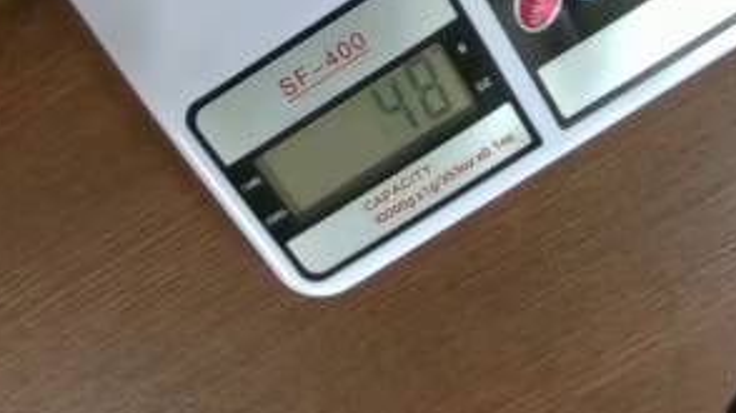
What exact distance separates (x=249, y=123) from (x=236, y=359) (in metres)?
0.07

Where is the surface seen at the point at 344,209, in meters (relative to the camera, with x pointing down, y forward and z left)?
(0.000, 0.202, 0.006)

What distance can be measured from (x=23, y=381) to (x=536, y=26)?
0.555 feet

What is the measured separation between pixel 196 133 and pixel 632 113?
10.6 cm

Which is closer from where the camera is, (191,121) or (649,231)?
(191,121)

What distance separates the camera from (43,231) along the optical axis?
219 millimetres

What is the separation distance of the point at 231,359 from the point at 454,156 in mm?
87

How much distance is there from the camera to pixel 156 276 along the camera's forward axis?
22.4 cm

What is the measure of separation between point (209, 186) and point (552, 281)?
98 millimetres

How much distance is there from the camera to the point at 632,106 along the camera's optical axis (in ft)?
0.65

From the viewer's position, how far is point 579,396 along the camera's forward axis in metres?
0.24

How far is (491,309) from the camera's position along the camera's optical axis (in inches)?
9.06

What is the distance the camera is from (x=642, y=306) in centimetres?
23.2

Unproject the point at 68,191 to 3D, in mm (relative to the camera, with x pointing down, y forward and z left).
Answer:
(-4, 216, 79)

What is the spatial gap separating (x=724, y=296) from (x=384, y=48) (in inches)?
4.83

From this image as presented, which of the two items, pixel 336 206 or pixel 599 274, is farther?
pixel 599 274

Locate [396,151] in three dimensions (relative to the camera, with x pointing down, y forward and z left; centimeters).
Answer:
(-1.4, 19.7, -0.7)

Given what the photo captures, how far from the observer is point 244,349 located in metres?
0.23

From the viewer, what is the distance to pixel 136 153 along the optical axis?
0.21m

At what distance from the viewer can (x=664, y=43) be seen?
0.19m

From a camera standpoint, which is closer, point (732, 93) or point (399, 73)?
point (399, 73)
